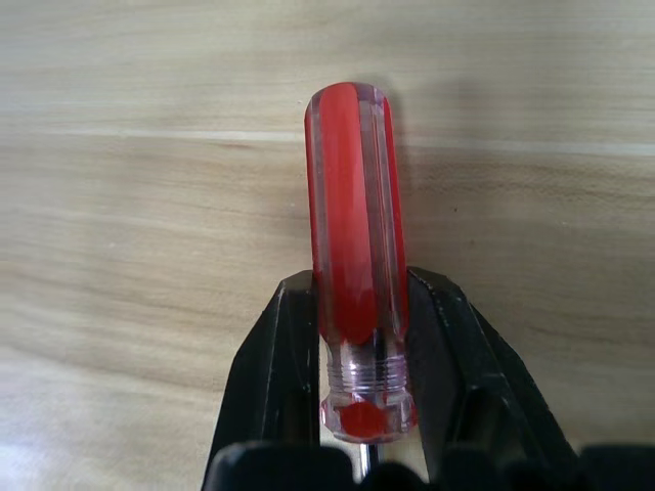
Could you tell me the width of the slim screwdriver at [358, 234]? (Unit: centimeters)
2.2 centimeters wide.
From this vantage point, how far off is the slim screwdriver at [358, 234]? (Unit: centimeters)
It's roughly 9.6 centimeters from the lens.
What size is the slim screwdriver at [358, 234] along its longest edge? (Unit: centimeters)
Best guess, 8.9 centimeters.
